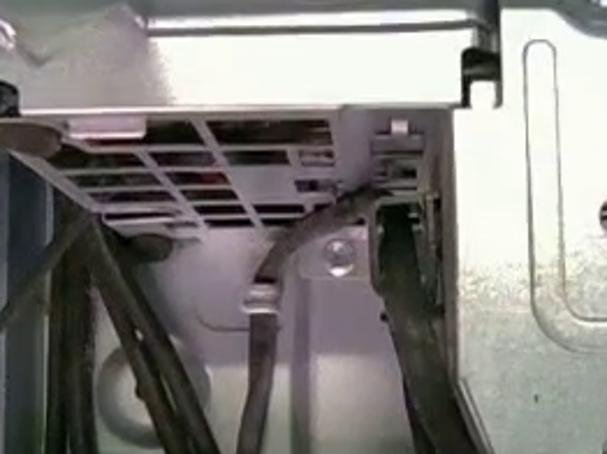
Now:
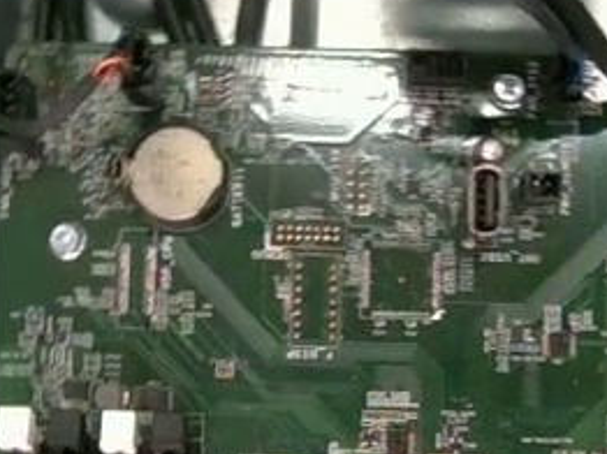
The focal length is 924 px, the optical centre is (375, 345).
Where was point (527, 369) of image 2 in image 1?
out of view
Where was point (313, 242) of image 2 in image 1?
out of view
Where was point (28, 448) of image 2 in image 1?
out of view
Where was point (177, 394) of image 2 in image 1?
out of view
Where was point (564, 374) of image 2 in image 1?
out of view
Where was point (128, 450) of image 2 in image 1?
out of view
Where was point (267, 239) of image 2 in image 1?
out of view
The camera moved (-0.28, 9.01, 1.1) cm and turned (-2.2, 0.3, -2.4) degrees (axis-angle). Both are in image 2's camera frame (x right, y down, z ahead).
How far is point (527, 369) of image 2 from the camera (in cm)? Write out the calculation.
Same point in image 1: out of view, so can't triangulate
Depth by eye ≈ 19.9 cm
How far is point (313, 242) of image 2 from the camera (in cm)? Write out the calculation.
Same point in image 1: out of view, so can't triangulate
Depth by eye ≈ 20.0 cm
